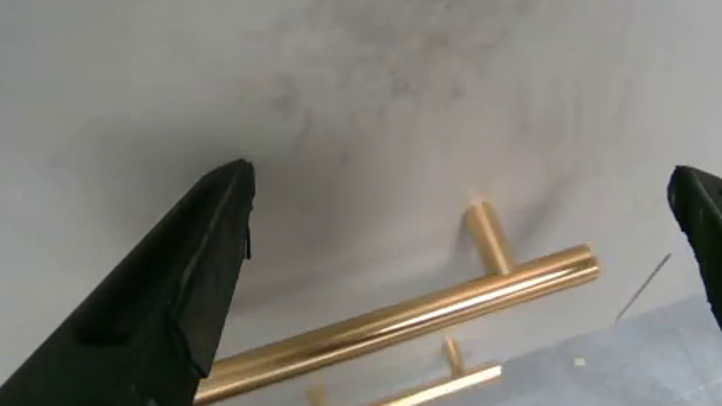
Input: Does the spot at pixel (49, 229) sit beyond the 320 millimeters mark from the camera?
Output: no
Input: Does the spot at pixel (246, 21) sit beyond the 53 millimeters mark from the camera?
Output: yes
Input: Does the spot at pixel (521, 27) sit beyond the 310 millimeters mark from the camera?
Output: no
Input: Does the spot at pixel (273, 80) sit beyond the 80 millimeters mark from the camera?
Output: yes
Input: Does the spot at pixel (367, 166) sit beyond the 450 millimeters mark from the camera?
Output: no
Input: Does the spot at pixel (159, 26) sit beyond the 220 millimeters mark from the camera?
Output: no
